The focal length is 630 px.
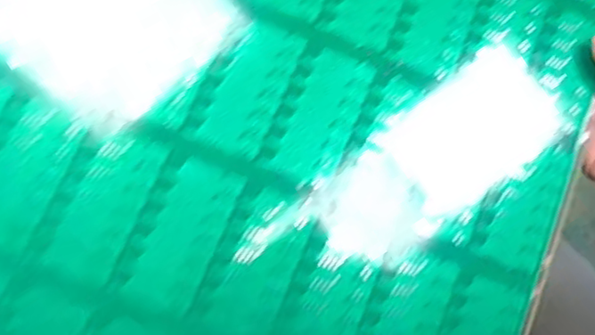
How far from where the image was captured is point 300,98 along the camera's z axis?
1.204 feet

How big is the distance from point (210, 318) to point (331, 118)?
127 mm

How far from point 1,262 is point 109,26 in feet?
0.446

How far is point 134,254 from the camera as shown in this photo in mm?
351

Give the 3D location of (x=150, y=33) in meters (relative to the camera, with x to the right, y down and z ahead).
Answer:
(-0.080, -0.076, 0.368)

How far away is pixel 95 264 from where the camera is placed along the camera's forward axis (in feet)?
1.149

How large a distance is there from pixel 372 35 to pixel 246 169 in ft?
0.357

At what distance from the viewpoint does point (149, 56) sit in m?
0.365

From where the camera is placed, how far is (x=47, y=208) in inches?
13.98

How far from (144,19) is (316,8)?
97 millimetres

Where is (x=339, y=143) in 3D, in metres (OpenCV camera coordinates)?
(0.025, -0.014, 0.363)

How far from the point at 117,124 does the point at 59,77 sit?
0.131 ft

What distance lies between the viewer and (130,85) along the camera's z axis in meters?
0.362

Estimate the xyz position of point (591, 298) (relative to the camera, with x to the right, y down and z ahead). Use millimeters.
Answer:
(257, 114, 525)

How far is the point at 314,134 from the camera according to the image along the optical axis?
36.4 cm

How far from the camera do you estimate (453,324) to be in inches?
13.86

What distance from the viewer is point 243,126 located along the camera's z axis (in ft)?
1.192

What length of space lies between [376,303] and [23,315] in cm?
18.1
